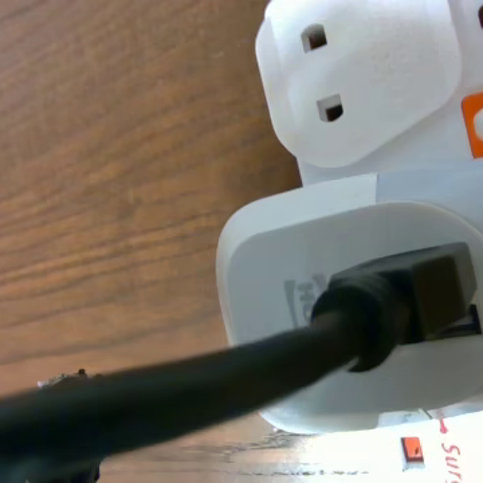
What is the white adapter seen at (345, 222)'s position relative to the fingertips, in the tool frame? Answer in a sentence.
The end effector reaches the white adapter seen at (345, 222) with its fingertips after moving 0.3 inches to the right, 1.7 inches up and 0.1 inches back.

